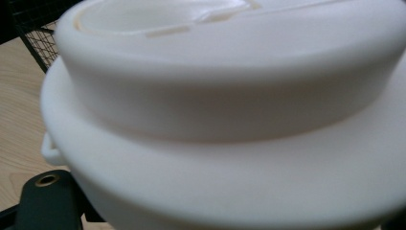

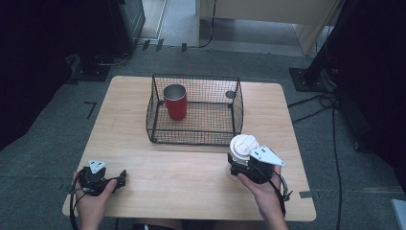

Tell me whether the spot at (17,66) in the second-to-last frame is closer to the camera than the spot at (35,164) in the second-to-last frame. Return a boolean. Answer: False
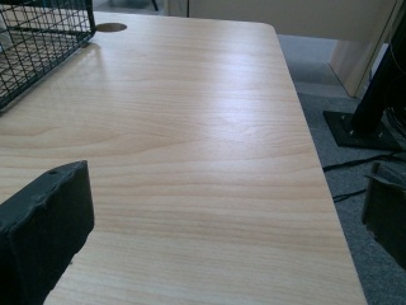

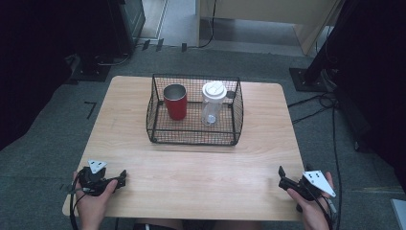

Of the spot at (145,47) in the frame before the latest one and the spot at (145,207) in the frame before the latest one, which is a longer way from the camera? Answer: The spot at (145,47) in the frame before the latest one.
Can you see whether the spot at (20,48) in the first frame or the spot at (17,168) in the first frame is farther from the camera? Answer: The spot at (20,48) in the first frame.
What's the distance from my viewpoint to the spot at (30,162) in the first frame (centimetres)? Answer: 23.6 cm.
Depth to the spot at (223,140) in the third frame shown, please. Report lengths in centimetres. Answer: 21.3 cm.
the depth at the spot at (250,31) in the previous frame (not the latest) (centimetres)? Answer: 42.9 cm.
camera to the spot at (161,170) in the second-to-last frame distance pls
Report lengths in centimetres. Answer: 18.5 cm.
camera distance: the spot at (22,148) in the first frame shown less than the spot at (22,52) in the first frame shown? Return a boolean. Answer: True
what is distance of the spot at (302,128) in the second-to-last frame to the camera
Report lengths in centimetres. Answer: 23.0 cm.
